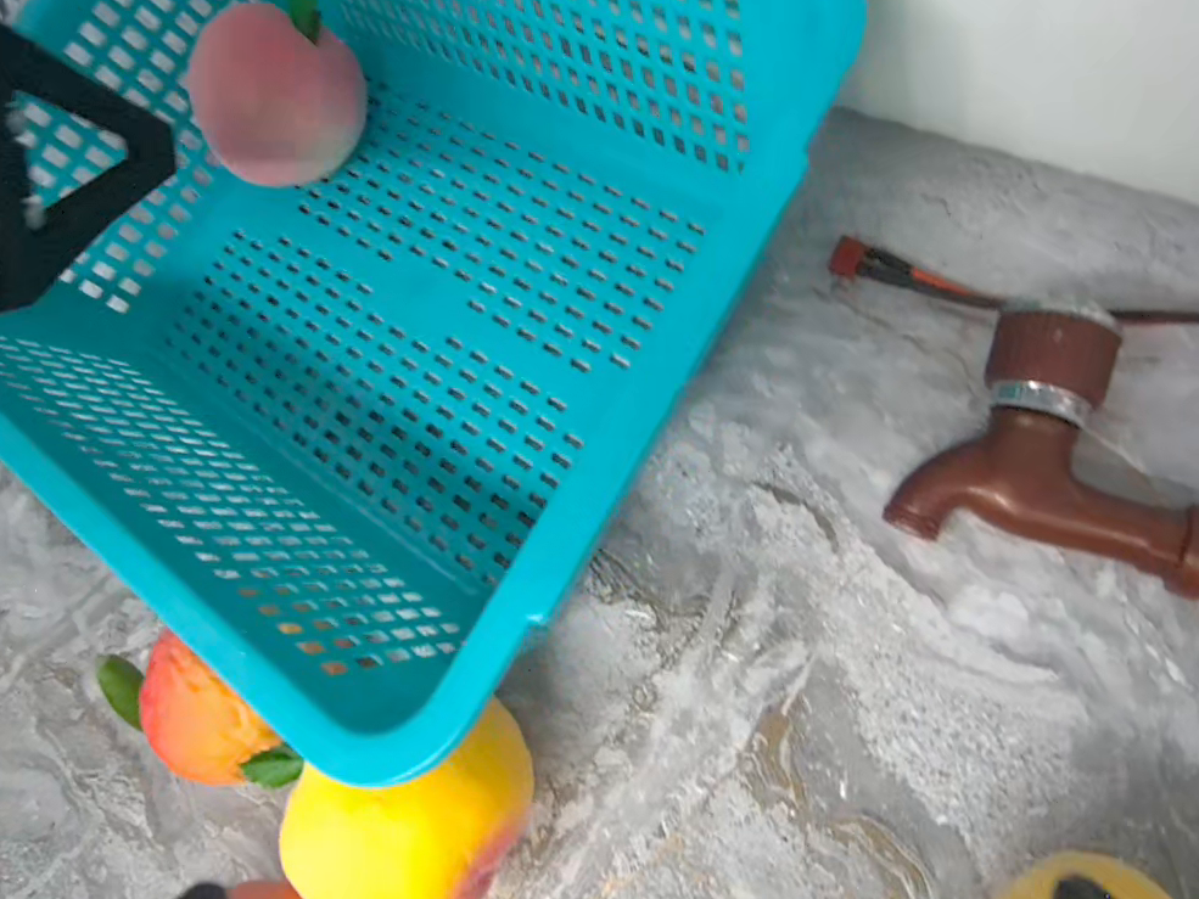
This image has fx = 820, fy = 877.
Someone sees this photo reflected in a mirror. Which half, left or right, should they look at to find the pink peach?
right
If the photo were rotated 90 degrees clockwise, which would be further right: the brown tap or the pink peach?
the pink peach
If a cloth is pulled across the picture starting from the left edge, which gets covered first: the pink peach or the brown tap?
the pink peach
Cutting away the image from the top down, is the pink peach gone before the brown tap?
yes
